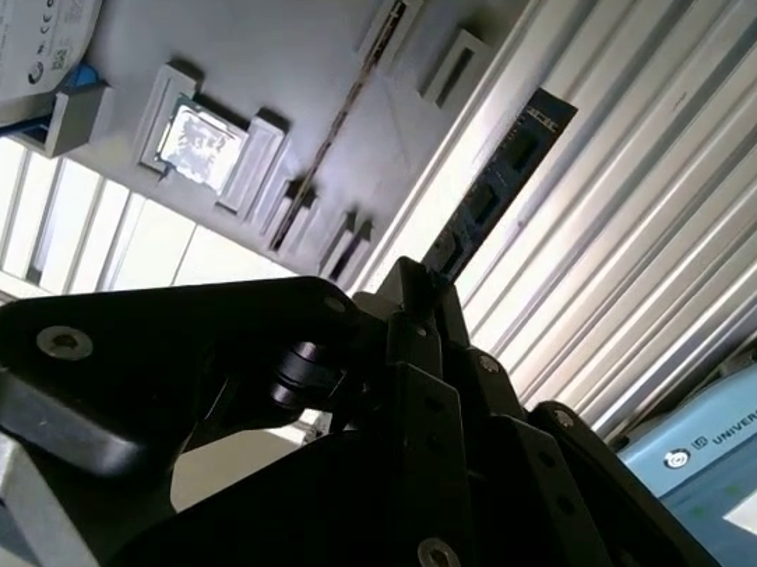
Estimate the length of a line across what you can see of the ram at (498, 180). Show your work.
Physical size ≈ 5.4 cm
Opposite edges: (436, 269), (557, 99)
Size in the image = √((557 - 436)² + (269 - 99)²) = 209 px
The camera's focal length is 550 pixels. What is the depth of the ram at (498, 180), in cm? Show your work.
Depth = focal length · physical size / size in the image = 550 · 5.4 / 209 = 14.2 cm
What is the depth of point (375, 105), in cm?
28.1
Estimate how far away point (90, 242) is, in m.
0.323
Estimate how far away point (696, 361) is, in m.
0.369
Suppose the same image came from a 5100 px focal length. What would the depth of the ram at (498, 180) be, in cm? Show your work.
Depth = focal length · physical size / size in the image = 5100 · 5.4 / 209 = 131.8 cm
